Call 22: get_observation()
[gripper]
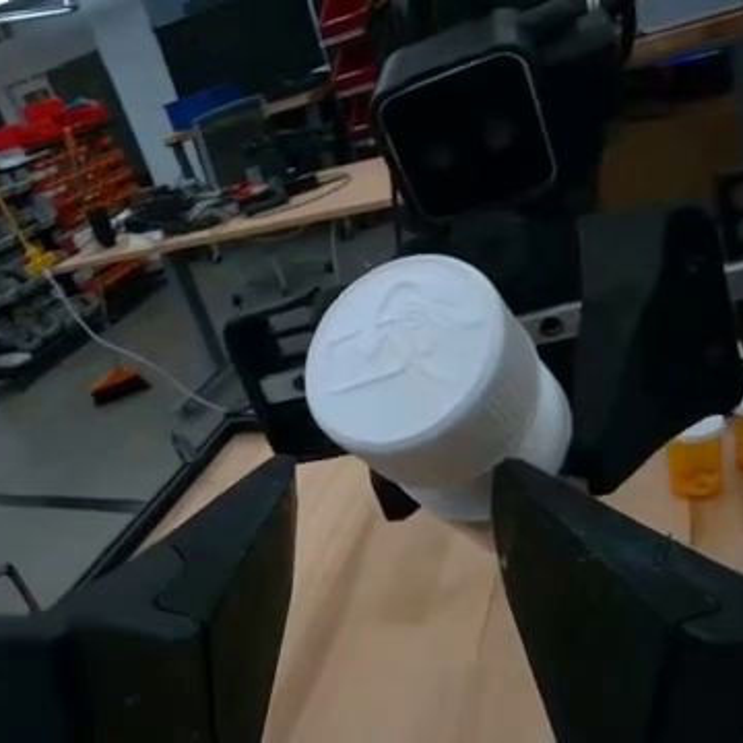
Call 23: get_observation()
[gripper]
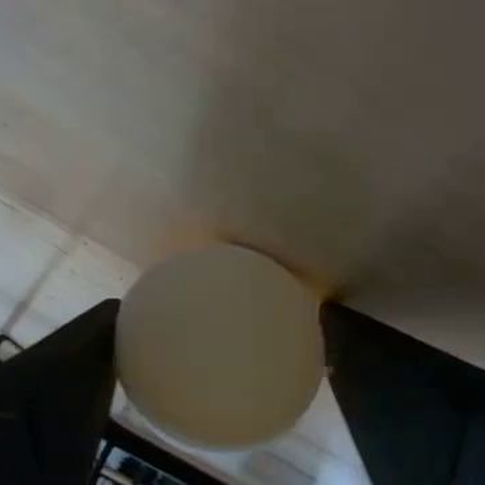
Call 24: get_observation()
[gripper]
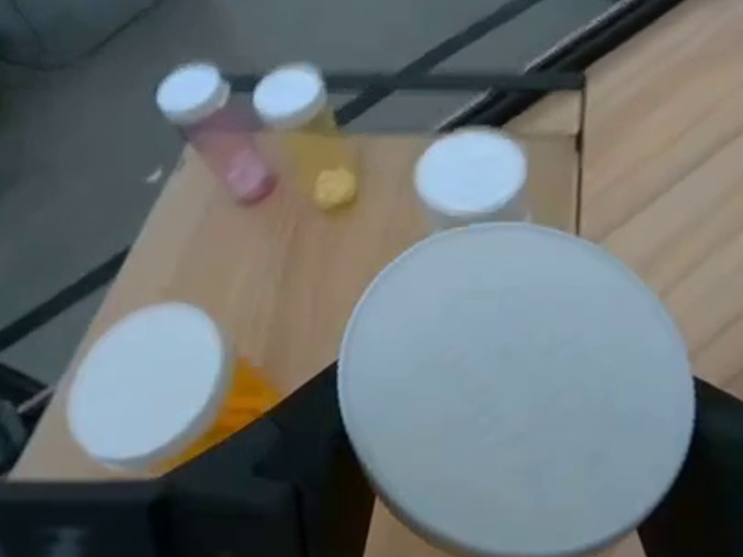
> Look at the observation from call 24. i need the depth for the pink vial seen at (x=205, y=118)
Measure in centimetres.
Roughly 23.0 cm.
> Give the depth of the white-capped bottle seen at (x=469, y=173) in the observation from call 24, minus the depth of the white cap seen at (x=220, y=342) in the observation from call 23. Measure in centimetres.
8.5 cm.
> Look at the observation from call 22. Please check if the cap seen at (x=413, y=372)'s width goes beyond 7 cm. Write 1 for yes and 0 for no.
0
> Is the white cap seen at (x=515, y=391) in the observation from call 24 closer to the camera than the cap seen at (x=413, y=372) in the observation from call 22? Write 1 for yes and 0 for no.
1
